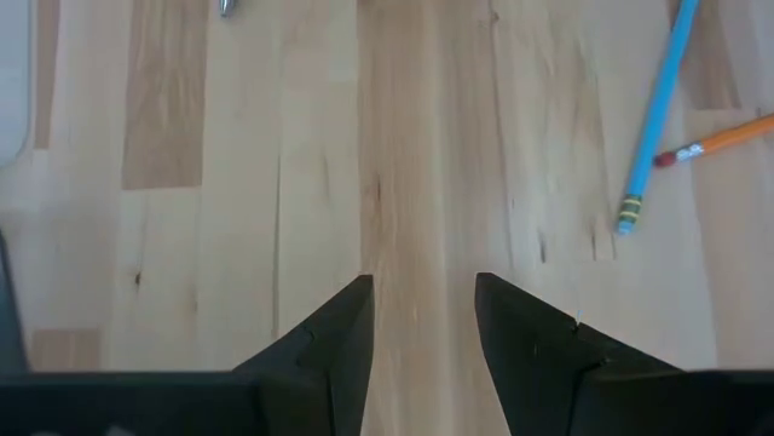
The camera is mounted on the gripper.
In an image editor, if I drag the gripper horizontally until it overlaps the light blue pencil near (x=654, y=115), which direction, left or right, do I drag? right
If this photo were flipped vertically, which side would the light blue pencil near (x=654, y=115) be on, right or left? right
